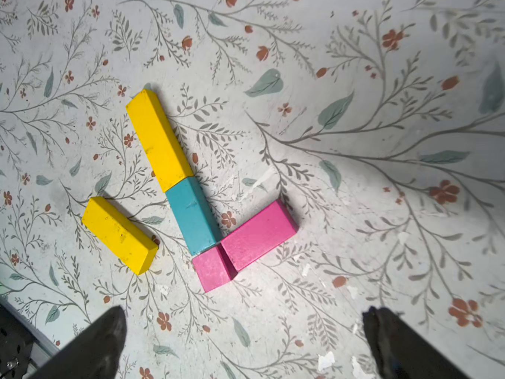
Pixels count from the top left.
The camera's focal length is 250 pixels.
### left or right of the gripper, the long yellow plastic brick at (134, 249)?
Left.

### Nearest to the fingers out of the long magenta plastic brick at (263, 233) and the teal plastic brick at (196, 222)?
The long magenta plastic brick.

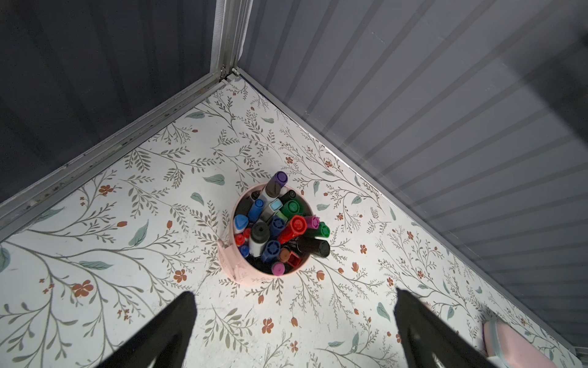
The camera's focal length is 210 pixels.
### left or right of the gripper, the pen cup at (233, 261)?
Left.

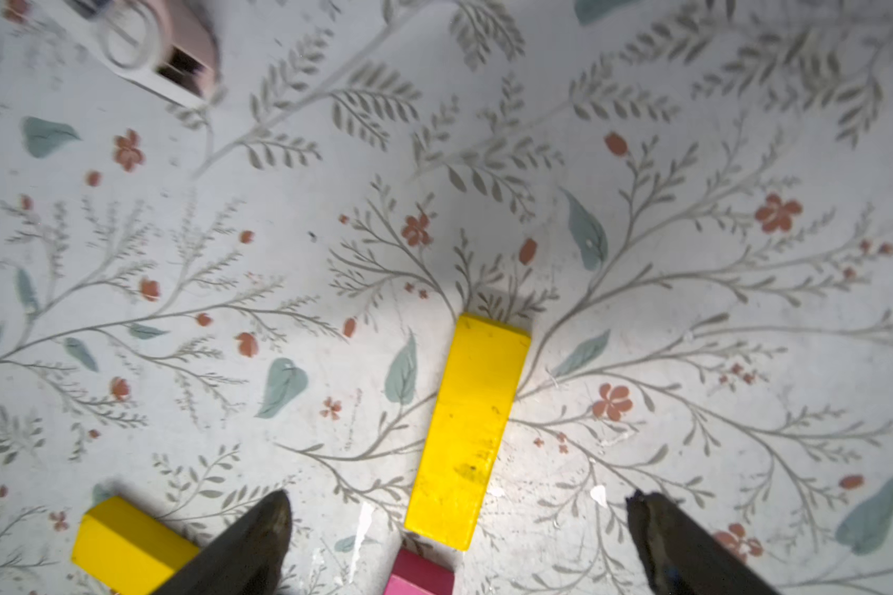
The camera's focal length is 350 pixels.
### left or right of the gripper, the long magenta plastic brick at (419, 586)?
Left.

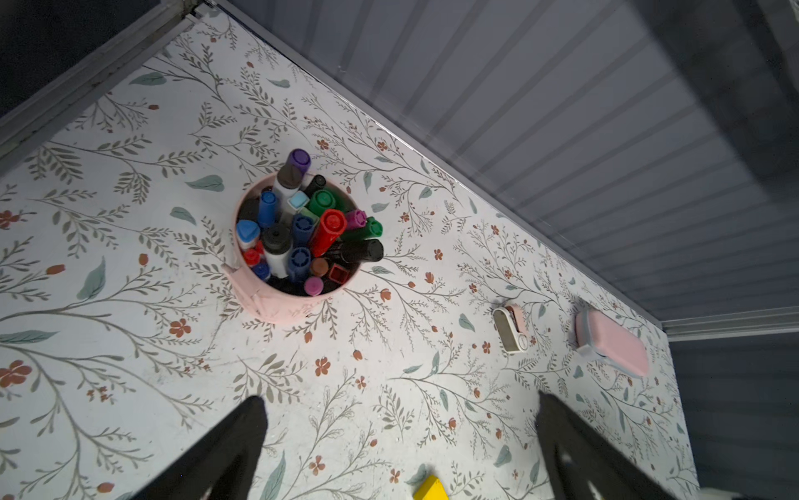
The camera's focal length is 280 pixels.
### left or right of the gripper, the pink cup at (262, 297)?
Left.

